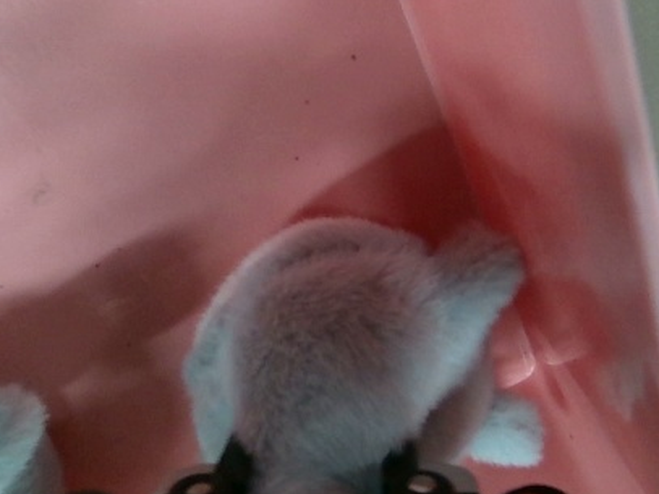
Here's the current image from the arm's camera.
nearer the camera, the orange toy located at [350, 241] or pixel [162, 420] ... not in view
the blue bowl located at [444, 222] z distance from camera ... not found
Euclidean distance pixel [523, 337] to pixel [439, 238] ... 5.1 centimetres
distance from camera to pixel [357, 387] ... 13.4 centimetres
